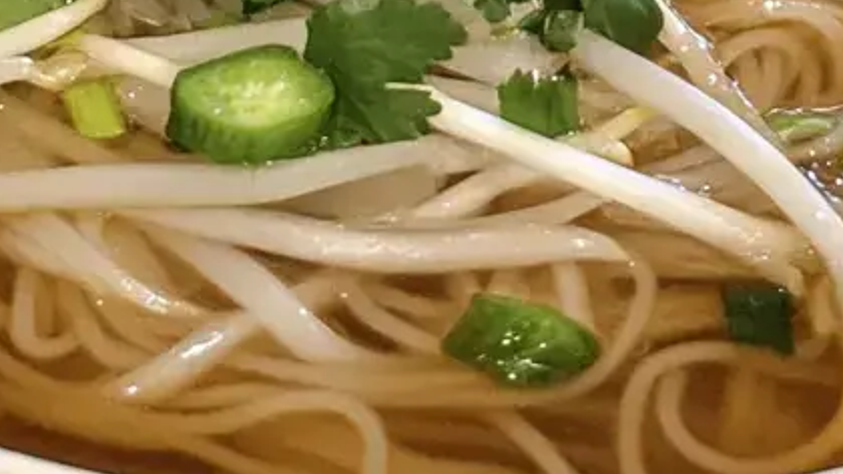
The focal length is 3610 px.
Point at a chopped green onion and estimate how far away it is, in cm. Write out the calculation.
Position in the image: (520, 342)
Edges: (448, 330), (597, 354)
Size in the image = sqrt((597 - 448)**2 + (354 - 330)**2) = 151 px
Physical size ~ 1.4 cm
Depth = focal length * physical size / size in the image = 3610 * 1.4 / 151 = 33.5 cm
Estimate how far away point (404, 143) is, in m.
0.344
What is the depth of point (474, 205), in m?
0.349
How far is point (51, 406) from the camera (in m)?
0.340
